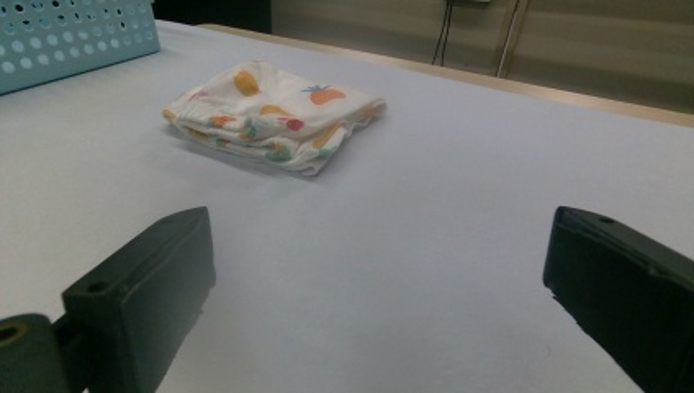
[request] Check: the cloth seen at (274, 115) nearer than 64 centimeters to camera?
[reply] yes
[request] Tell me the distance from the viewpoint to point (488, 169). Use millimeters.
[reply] 258
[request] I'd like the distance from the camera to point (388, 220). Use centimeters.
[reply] 21.2
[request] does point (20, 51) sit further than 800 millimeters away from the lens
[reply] no
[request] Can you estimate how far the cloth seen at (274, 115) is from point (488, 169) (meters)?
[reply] 0.162
